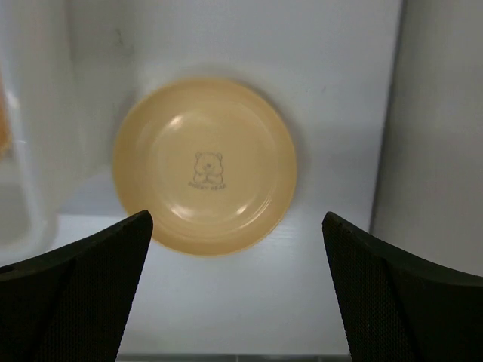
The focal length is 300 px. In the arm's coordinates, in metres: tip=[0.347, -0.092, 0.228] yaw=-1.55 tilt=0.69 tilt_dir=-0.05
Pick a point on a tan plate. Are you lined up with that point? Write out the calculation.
Tan plate: pixel (205, 152)
Where the gripper would land if it went straight down: (234, 162)
Error right in the picture ≈ -0.034 m
Error up in the picture ≈ 0.012 m
Picture right, in the arm's axes = (cos(yaw), sin(yaw)) = (cos(-1.55), sin(-1.55)) = (0.021, -1.000)
Picture up, in the arm's axes = (-sin(yaw), cos(yaw)) = (1.000, 0.021)
Move = error right * picture right + error up * picture up = -0.034 * (0.021, -1.000) + 0.012 * (1.000, 0.021) = (0.011, 0.034) m
Goal = tip + move = (0.347, -0.092) + (0.011, 0.034) = (0.358, -0.058) m
Distance to move = sqrt(0.011^2 + 0.034^2) = 0.036 m
Lined up (within 0.02 m)? 0.036 >= 0.02, so no
